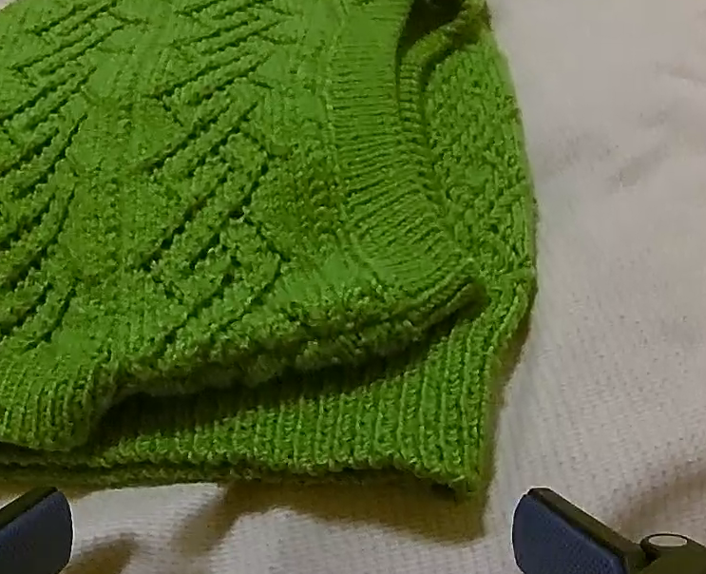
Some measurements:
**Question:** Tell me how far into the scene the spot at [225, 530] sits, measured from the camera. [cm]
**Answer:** 18.2 cm.

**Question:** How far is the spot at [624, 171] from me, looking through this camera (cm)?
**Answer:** 23.8 cm.

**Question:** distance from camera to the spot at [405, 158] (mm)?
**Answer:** 227 mm.

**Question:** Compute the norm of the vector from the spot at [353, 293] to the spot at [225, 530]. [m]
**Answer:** 0.073 m.

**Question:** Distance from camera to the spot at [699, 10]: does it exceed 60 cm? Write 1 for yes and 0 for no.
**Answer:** 0

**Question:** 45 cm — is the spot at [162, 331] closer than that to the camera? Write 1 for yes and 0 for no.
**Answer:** 1

